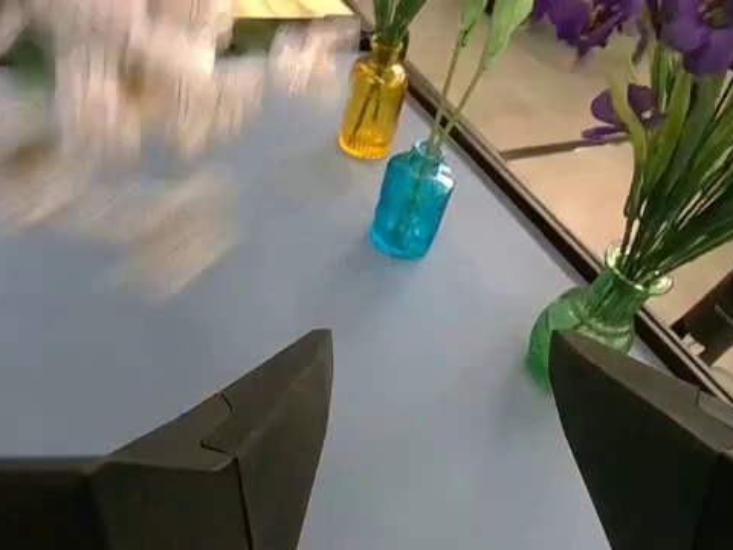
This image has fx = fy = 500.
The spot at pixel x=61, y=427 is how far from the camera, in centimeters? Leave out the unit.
33.9

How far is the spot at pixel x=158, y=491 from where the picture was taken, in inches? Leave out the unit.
1.7

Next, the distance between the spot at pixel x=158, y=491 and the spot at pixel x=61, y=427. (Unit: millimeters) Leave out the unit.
356

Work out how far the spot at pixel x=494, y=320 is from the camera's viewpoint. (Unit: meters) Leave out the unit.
0.459

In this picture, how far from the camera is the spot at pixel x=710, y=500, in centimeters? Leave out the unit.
5.8

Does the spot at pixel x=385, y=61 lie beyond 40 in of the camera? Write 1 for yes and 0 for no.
0

